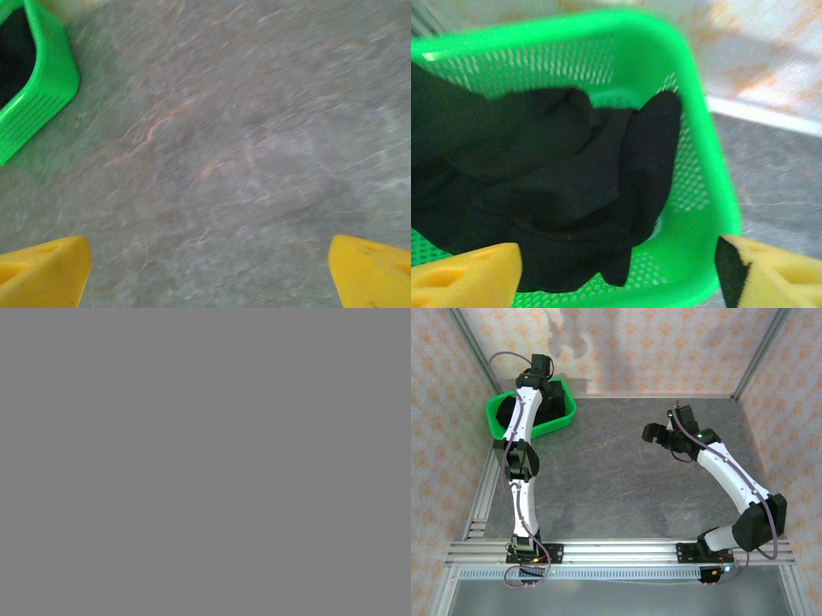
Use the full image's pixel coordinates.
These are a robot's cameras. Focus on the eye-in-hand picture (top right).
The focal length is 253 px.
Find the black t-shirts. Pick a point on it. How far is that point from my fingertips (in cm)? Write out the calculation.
Where the fingertips would meet: pixel (616, 248), depth: about 9.4 cm
Black t-shirts: pixel (552, 185), depth: about 19.4 cm
Forward = object depth - fingertip depth = 19.4 - 9.4 = 10.0 cm
Right of the fingertips: about -4.8 cm
Down from the fingertips: about -1.1 cm
Distance = sqrt(forward^2 + right^2 + down^2) = sqrt(10.0^2 + (-4.8)^2 + (-1.1)^2) = 11.1 cm
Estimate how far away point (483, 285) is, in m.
0.070
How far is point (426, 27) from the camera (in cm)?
33.5
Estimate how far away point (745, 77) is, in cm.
29.5
